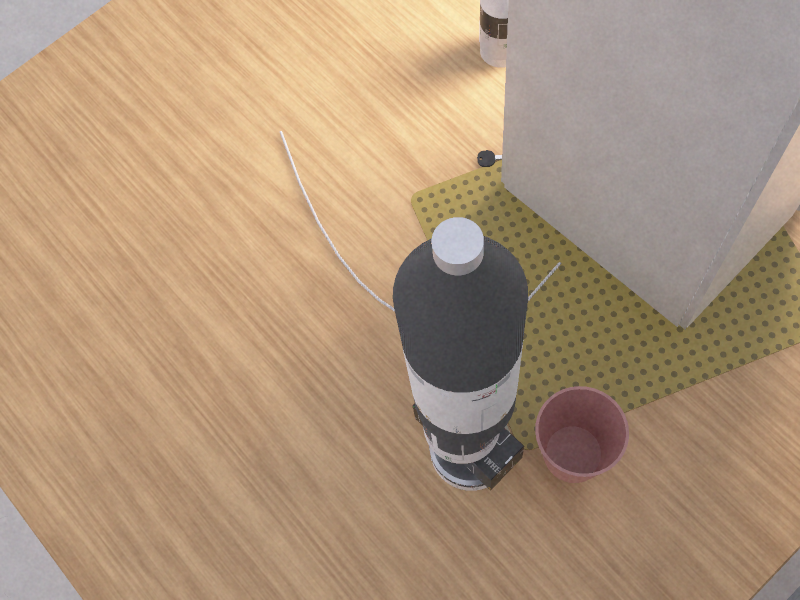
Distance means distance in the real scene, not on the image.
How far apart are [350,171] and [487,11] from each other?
0.798 ft

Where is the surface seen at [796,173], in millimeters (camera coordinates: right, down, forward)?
(349, -111, 859)

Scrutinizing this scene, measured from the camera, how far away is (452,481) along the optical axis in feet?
3.24

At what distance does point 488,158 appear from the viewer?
3.782ft

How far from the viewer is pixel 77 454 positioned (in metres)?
1.06

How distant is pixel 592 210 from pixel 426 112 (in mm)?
281

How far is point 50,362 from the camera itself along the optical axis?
1.10m

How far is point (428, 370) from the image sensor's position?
663mm

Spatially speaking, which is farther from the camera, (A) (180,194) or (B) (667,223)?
(A) (180,194)

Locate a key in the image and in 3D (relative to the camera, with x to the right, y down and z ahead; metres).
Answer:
(487, 158), at (0.103, -0.167, 1.153)

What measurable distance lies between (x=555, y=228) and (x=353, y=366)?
0.28 m

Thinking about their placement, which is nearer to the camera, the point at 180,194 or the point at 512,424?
the point at 512,424

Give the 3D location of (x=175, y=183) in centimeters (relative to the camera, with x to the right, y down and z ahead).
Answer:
(-27.1, -14.1, 117.9)

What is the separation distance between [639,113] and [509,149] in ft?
0.83

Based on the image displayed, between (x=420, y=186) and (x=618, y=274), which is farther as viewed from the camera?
(x=420, y=186)

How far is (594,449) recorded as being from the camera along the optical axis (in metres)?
1.01

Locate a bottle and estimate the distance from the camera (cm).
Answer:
(462, 331), 60.2 cm

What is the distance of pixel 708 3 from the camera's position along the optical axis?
0.66m

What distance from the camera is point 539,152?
100.6 centimetres
